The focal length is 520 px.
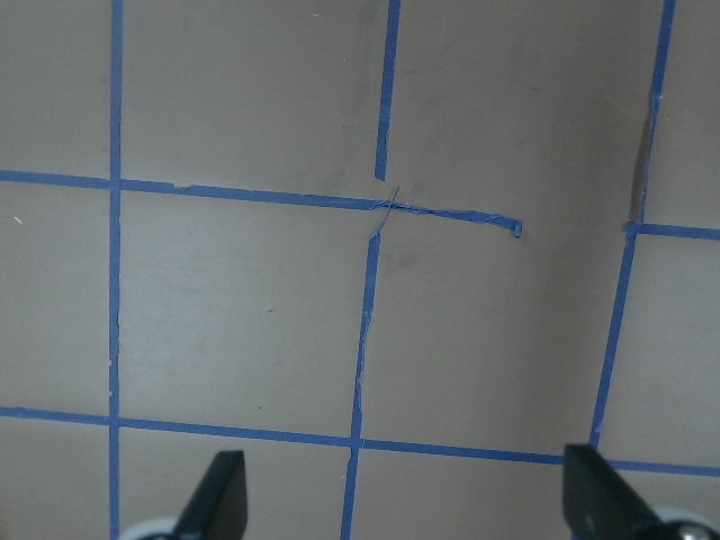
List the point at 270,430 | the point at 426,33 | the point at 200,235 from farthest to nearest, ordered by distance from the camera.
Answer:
the point at 270,430 > the point at 200,235 > the point at 426,33

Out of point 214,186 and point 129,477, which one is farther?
point 129,477

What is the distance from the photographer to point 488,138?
47.1 centimetres

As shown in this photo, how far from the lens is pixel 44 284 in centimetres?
50.2

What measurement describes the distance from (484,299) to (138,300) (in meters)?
0.331

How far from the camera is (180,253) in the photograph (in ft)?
1.622

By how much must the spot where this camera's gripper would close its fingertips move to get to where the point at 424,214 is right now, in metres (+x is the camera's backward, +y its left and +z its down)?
(-0.324, -0.046, -0.111)

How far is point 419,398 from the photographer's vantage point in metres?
0.515

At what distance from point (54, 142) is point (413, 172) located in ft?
1.085

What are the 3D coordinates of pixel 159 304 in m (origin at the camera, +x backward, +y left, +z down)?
(-0.503, 0.195, 0.031)

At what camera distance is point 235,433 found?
0.525m

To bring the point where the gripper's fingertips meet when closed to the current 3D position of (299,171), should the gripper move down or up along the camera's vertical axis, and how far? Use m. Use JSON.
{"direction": "up", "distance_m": 0.150}

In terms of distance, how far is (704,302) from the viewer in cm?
49.3

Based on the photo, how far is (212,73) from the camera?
46.6 cm

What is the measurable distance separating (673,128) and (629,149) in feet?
0.138

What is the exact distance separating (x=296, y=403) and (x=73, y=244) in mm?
262

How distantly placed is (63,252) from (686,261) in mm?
588

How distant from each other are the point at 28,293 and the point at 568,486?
0.525 meters

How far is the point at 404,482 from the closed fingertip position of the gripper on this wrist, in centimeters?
40.3

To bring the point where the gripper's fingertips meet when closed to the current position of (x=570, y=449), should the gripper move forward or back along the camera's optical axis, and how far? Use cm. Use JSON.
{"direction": "back", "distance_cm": 1.8}

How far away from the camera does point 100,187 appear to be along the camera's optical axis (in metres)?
0.485

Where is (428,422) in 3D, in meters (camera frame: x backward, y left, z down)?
(-0.519, -0.066, 0.150)

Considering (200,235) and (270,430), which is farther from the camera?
(270,430)

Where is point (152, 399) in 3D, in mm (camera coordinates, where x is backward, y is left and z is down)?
(-520, 208, 128)

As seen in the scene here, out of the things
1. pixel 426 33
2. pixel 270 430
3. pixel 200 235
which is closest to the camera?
pixel 426 33

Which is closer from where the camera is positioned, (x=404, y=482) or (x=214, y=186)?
(x=214, y=186)

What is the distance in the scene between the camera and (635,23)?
17.80 inches
